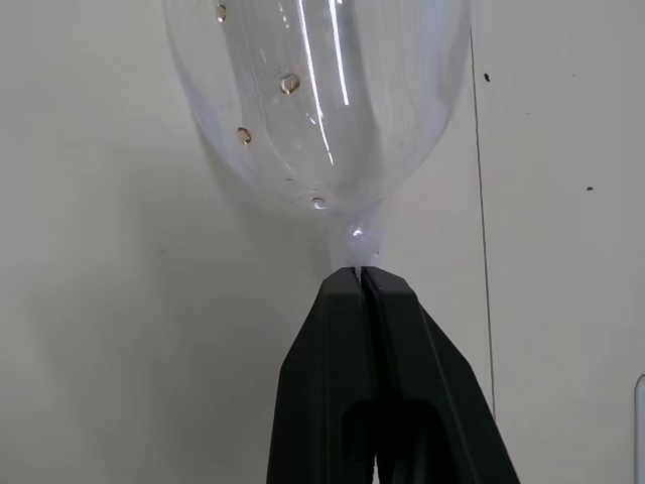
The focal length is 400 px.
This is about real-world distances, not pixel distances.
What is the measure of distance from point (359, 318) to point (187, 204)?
7.9cm

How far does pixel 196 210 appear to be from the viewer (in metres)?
0.13

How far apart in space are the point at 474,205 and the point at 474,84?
5.8 centimetres

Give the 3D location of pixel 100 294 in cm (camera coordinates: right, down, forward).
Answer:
(-6.6, 1.6, 12.0)

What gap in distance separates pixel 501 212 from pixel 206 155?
162 millimetres

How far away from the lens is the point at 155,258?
0.13 metres

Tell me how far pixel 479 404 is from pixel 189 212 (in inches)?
3.99

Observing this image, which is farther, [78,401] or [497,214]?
[497,214]

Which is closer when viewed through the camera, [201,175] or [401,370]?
[401,370]

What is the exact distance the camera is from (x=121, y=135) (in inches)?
4.59

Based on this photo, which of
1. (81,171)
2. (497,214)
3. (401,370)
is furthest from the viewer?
(497,214)

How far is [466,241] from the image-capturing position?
0.20m

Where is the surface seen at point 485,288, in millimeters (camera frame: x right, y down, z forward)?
(92, 26, 216)

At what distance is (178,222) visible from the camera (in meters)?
0.13

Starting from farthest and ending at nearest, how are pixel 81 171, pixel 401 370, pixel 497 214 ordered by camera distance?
1. pixel 497 214
2. pixel 81 171
3. pixel 401 370

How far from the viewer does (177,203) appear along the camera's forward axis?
127 mm

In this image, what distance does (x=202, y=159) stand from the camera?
0.13 meters

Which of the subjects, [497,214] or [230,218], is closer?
[230,218]

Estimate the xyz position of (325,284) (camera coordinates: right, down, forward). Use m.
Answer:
(0.002, 0.009, 0.083)

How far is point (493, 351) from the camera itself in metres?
0.23

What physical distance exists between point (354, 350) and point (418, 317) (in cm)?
1.4

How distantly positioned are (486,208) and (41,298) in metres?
0.20

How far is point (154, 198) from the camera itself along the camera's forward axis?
12.4cm
